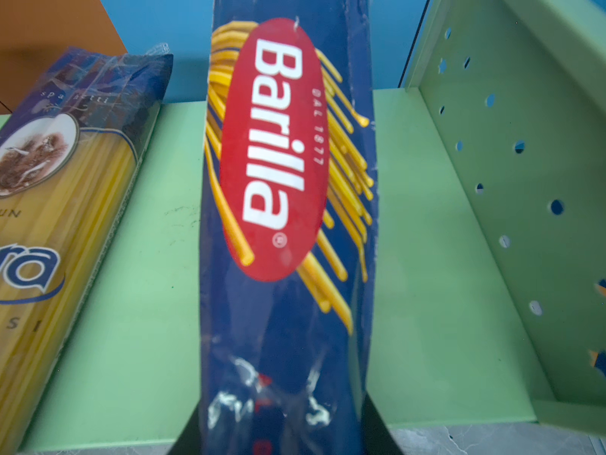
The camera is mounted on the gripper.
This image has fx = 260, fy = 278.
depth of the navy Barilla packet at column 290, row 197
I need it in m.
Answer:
0.067
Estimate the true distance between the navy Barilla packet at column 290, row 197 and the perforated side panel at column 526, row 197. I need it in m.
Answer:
0.114
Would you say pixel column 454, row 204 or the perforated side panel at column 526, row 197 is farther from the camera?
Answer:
pixel column 454, row 204
